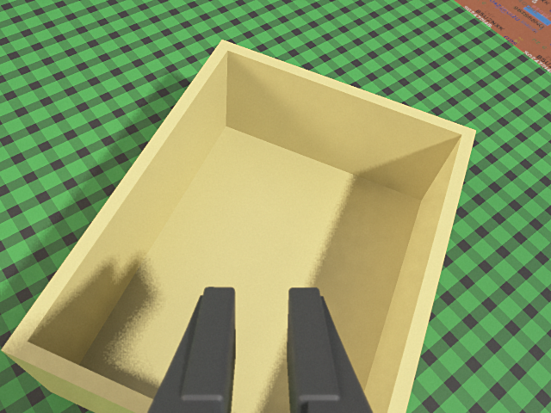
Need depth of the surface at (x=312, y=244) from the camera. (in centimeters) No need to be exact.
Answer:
Looks like 22 centimeters.
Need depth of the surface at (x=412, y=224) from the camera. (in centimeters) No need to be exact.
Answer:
Looks like 23 centimeters.
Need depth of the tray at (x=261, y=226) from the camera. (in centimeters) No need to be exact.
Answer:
Looks like 22 centimeters.
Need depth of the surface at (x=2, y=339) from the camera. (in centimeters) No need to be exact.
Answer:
Looks like 19 centimeters.
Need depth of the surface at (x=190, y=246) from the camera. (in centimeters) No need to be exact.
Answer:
Looks like 22 centimeters.
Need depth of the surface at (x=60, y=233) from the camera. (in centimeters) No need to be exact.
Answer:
Looks like 22 centimeters.
